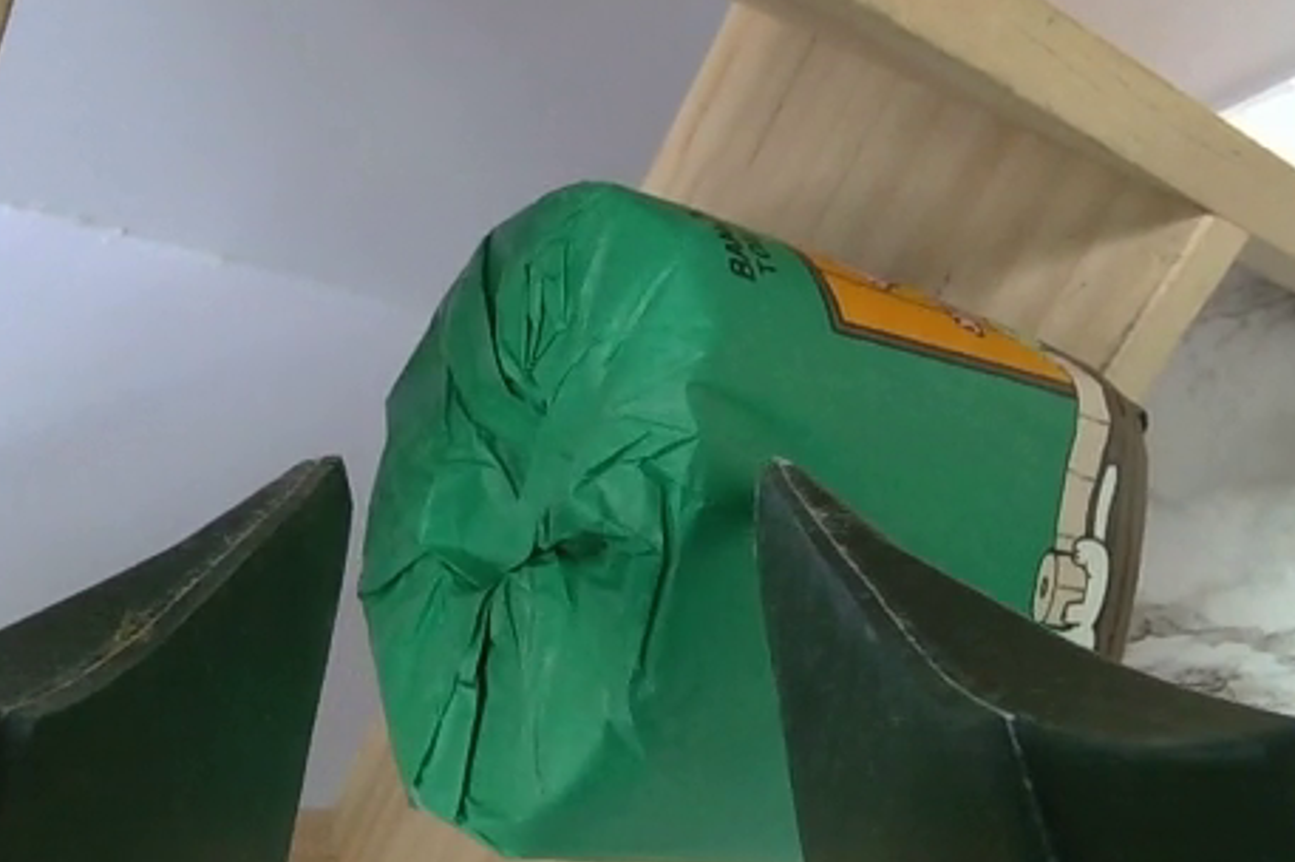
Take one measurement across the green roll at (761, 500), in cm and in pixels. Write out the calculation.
True span ≈ 10.2 cm
Edge pixels: (634, 860), (844, 270)
Span in the image = √((844 − 634)² + (860 − 270)²) = 626 px
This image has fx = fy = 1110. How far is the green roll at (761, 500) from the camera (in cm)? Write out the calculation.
Depth = focal length × true span ÷ span in the image = 1110 × 10.2 ÷ 626 = 18.1 cm
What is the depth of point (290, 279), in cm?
61.5
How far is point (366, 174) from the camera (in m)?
0.547
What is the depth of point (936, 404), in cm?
17.8
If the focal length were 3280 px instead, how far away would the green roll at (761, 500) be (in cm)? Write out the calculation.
Depth = focal length × true span ÷ span in the image = 3280 × 10.2 ÷ 626 = 53.4 cm
